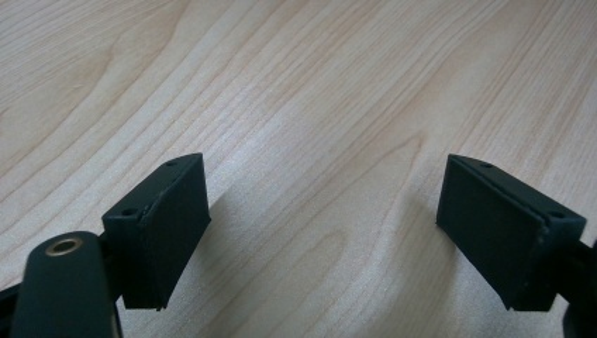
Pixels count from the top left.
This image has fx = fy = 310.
The distance from the camera to the point at x=523, y=95 is 12.5 cm.
The distance from the camera to the point at x=549, y=27 is 14.3 cm.
The distance from the camera to the point at x=404, y=111 is 12.1 cm.
The distance from the camera to the point at x=21, y=51 is 13.7 cm.
The distance from the camera to the point at x=296, y=311 is 8.9 cm.
The distance from the camera to the point at x=180, y=228 is 7.2 cm.
The point at x=341, y=135 lies at roughly 11.6 cm from the camera.
